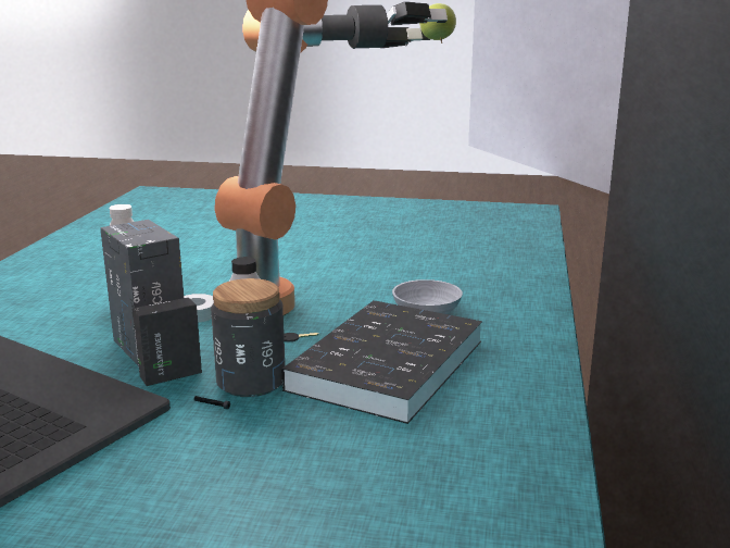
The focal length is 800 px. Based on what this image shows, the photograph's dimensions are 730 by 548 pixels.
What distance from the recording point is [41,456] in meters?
0.790

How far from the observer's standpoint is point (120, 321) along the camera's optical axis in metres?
1.025

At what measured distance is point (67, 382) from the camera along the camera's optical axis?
93.5 cm

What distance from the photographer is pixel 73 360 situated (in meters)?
1.015

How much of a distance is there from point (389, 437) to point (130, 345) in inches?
14.48

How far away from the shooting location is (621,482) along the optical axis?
1276mm

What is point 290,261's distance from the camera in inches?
53.92

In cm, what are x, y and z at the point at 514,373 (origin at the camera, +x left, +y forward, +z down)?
(-18.2, 98.2, 12.1)

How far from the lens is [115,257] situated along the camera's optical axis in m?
0.985

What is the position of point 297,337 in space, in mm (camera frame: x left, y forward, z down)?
(91, 1072, 85)

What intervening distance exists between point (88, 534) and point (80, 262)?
0.753 m

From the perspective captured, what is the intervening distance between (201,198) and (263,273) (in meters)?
0.692

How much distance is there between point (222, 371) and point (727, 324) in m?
0.530

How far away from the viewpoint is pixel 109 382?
3.068ft

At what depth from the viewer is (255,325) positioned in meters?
0.892

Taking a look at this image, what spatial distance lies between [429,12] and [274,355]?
2.381ft

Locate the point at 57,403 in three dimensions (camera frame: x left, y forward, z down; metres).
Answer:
(0.341, 0.887, 0.144)
